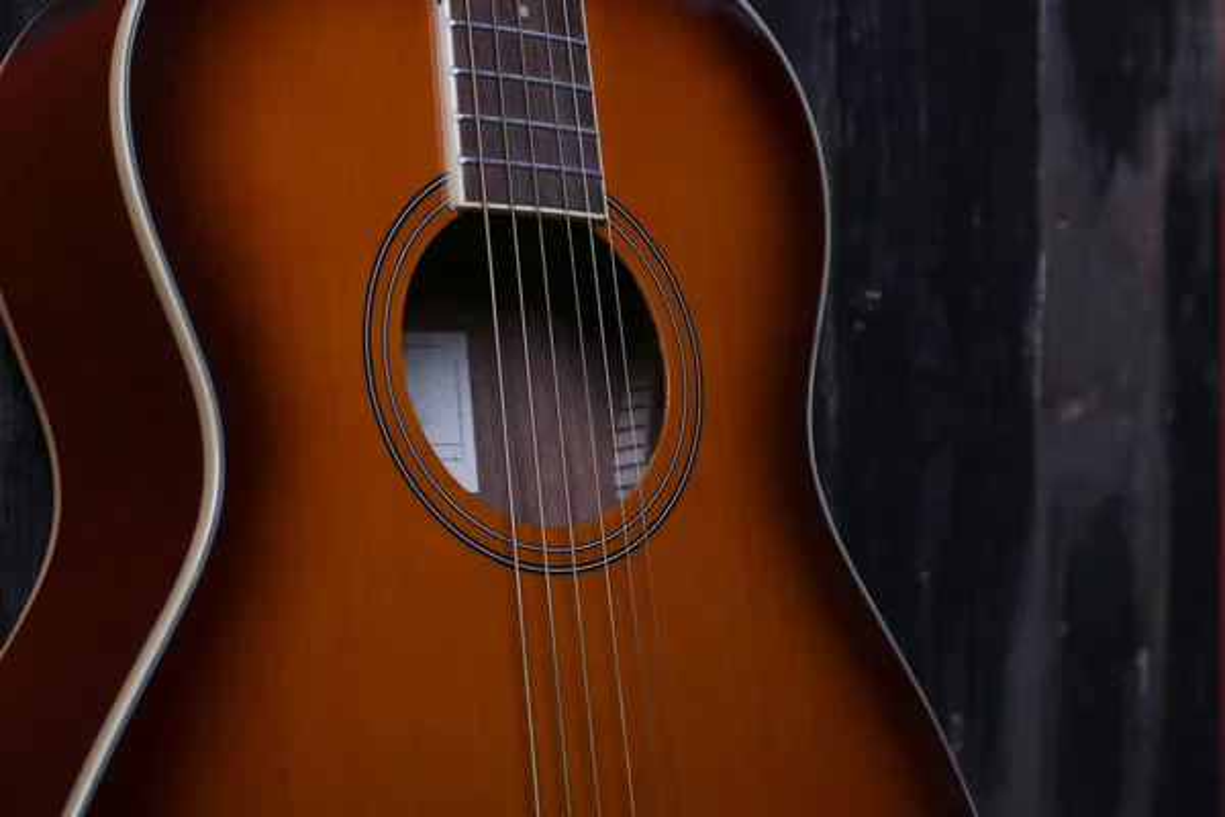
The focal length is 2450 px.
1. Can you estimate how far the fret wire at (537, 166) is from the sound hole at (537, 348)?
6.7 cm
2. Depth to the sound hole at (537, 348), please.
79.1 cm
3. Which of point (885, 139) and the fret wire at (537, 166) is at the front, depth-wise?
The fret wire at (537, 166)
